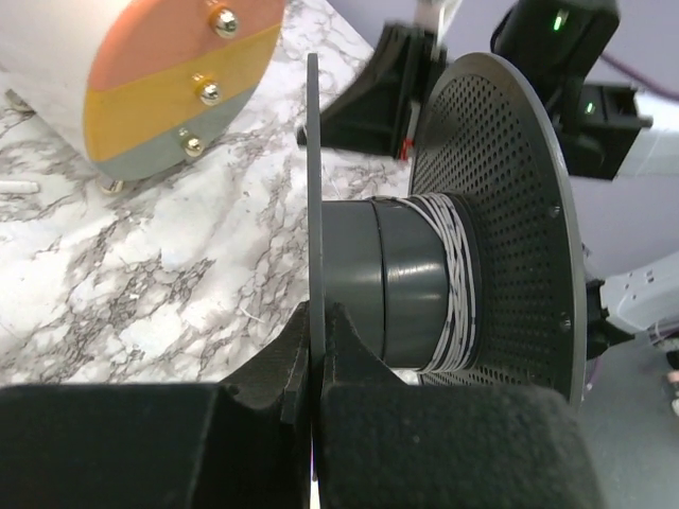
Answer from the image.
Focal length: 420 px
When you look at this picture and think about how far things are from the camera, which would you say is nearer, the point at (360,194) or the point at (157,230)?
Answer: Of the point at (157,230) and the point at (360,194), the one nearer the lens is the point at (157,230).
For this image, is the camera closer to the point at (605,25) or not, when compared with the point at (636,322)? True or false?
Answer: true
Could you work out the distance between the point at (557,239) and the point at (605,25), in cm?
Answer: The straight-line distance between the point at (557,239) and the point at (605,25) is 25.9 cm.
